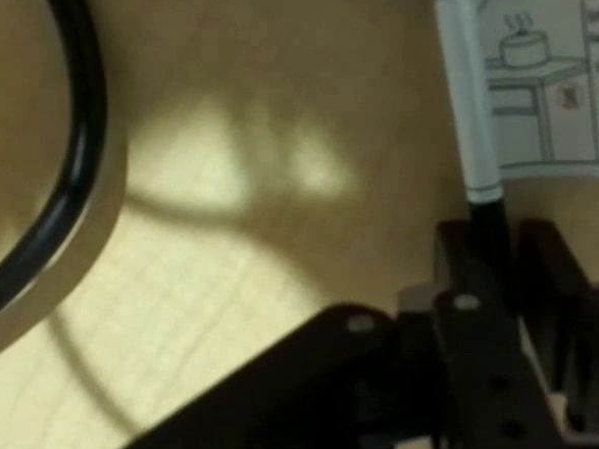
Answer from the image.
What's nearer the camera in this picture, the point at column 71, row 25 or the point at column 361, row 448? point at column 361, row 448
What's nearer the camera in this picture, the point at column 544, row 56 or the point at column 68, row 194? point at column 544, row 56
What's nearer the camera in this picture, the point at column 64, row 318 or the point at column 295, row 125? point at column 295, row 125
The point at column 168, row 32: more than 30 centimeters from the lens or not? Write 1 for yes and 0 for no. 0
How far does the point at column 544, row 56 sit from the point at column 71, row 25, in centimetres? 10.4
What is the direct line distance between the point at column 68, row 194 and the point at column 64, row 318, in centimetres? 3.6
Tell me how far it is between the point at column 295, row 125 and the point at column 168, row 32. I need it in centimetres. 3.5
